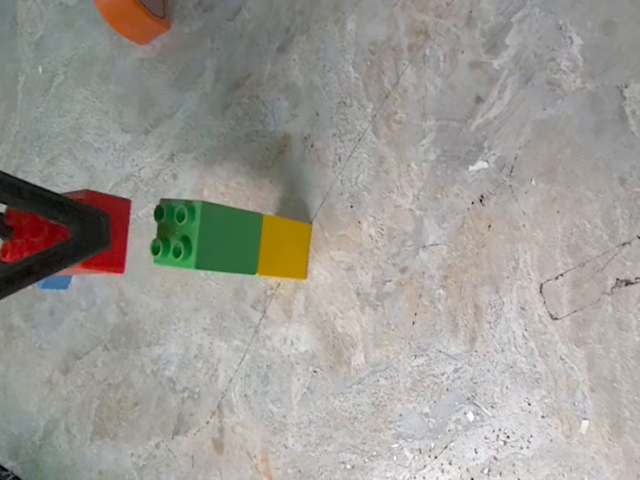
> Roughly how much farther back than point (560, 109) is point (9, 344)?
(a) 41 cm (b) 28 cm
b
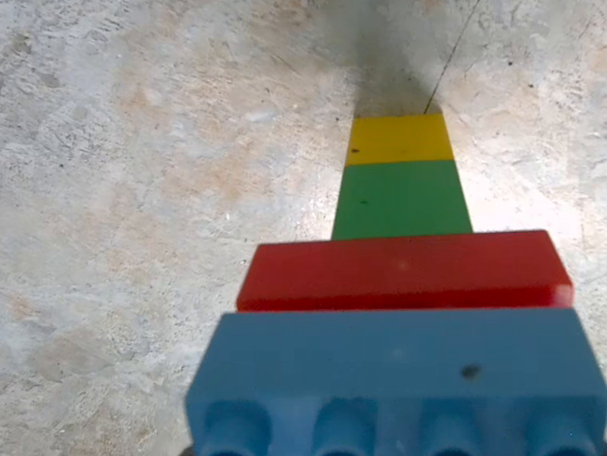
> Roughly how much farther back than point (596, 373) is point (224, 5)?
(a) 6 cm (b) 10 cm
b
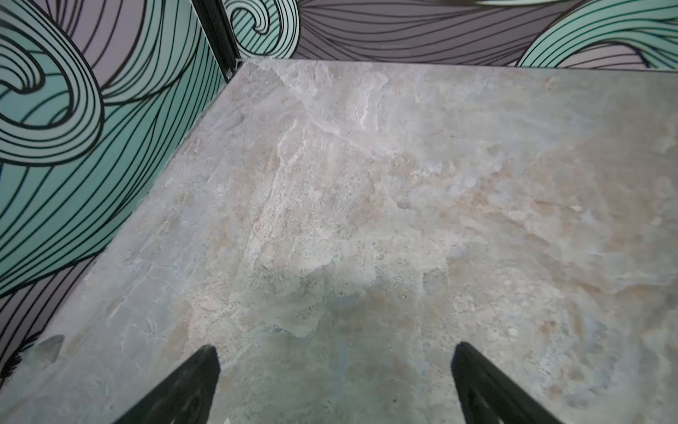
> Roughly how much farther back than point (179, 330) is point (109, 181)?
(a) 8 cm (b) 22 cm (c) 14 cm
a
